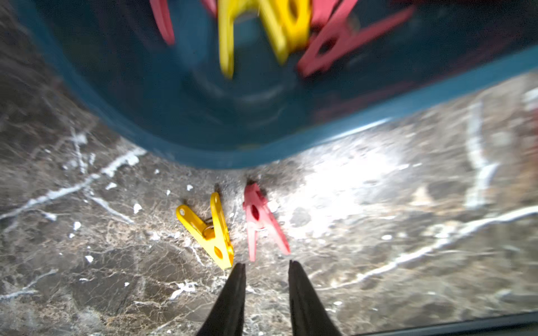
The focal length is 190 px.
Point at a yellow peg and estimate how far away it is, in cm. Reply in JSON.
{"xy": [298, 35], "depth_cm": 9.2}
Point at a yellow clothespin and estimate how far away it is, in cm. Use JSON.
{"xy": [211, 237], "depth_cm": 13.5}
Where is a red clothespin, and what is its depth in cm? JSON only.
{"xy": [260, 218], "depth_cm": 12.6}
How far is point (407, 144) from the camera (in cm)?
12.0
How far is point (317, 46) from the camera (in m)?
0.09
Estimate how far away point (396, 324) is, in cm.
17.0
